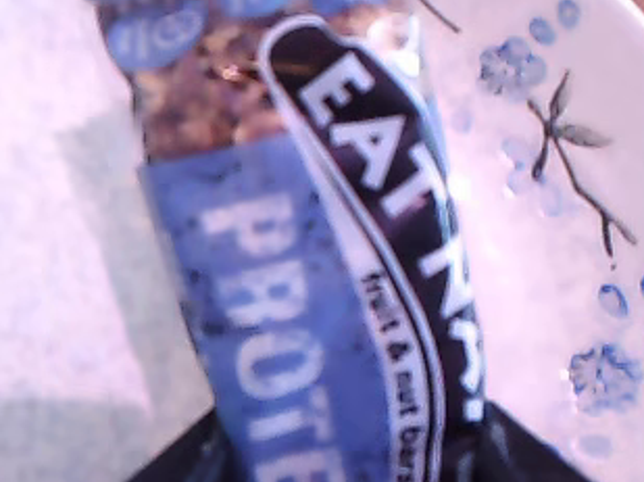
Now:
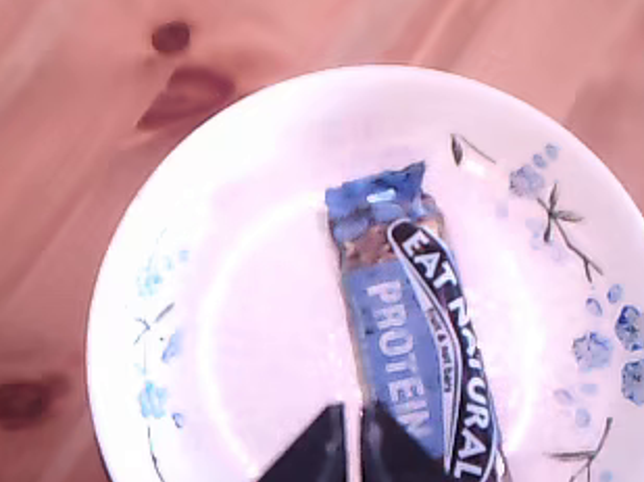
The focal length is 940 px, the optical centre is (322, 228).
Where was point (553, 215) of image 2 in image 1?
[553, 133]
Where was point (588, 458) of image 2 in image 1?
out of view
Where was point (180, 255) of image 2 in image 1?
out of view
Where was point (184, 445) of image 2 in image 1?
out of view
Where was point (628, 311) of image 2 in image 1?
out of view
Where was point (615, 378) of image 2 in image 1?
out of view
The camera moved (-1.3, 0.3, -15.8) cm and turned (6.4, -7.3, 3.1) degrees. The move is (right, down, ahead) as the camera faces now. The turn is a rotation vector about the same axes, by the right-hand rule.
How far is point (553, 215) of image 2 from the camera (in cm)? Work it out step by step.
In image 1: (553, 133)
Lens distortion: small
Without the rotation = (553, 133) rotated by (-6.4, 7.3, -3.1) degrees = (680, 221)
Parallax in x = 680 − 553 = 127 px
Pixels from centre = 680 − 322 = 358 px
Depth = (focal length × move right − pixels from centre × move ahead) / parallax = (940 × (-1.3) − 358 × (-15.8)) / 127 = (-1222 − (-5656.4)) / 127 = 4434.4 / 127 = 34.9 cm
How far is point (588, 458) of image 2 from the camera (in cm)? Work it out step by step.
In image 1: out of view, so can't triangulate
Estimated depth ≈ 31.9 cm
